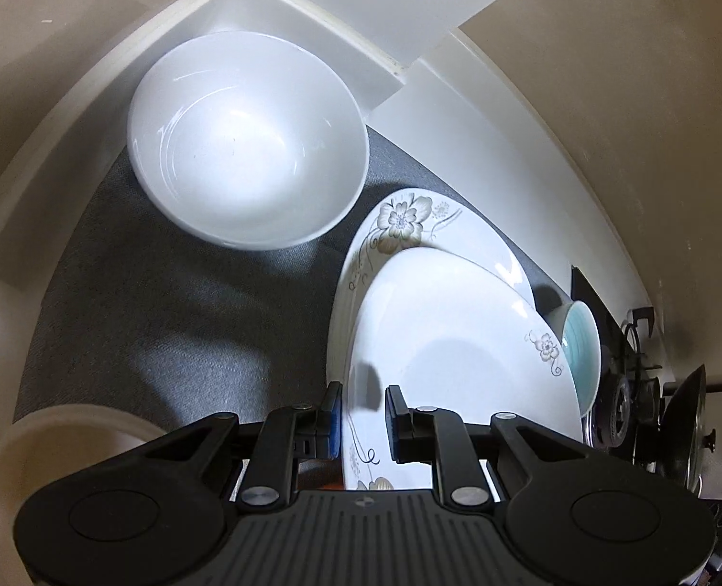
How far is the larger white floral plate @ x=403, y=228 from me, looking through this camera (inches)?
9.3 in
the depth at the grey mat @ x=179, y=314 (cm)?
16.5 cm
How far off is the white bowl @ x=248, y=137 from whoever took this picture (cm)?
18.9 cm
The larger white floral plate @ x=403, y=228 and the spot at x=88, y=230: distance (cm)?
19.2 cm
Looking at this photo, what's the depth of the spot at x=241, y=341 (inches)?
7.2 in
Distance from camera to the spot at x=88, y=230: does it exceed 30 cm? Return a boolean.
False
